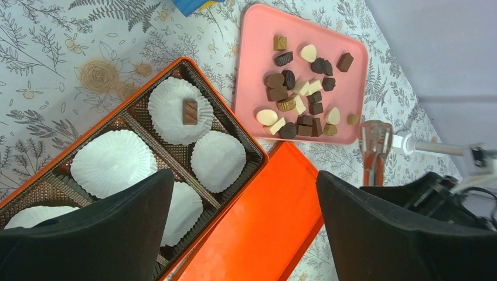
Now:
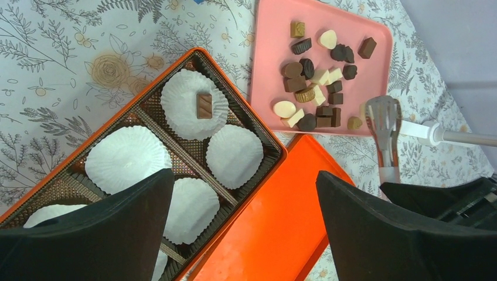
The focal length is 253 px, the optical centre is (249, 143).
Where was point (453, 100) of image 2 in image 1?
[425, 113]
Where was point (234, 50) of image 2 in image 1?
[220, 60]
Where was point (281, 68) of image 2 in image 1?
[264, 79]
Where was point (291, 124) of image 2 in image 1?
[273, 132]
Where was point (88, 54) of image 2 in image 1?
[78, 60]
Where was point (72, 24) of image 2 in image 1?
[63, 31]
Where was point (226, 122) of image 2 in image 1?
[211, 128]
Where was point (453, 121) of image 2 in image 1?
[424, 132]
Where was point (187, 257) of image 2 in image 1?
[170, 259]
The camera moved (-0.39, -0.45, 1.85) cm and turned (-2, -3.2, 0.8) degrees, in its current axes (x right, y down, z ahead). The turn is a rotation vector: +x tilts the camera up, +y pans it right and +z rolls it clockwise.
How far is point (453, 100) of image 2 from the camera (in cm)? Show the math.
Same point in image 1: (425, 113)
Lens distortion: small
Without the rotation = (425, 113) rotated by (2, 3.2, -0.8) degrees = (447, 100)
Shift in x = 447 - 453 = -6 px, too small to triangulate
Estimated depth ≈ 65.7 cm
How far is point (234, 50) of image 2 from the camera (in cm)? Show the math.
Same point in image 1: (220, 60)
Lens distortion: small
Without the rotation = (220, 60) rotated by (2, 3.2, -0.8) degrees = (233, 51)
Shift in x = 233 - 234 = -1 px, too small to triangulate
Estimated depth ≈ 37.9 cm
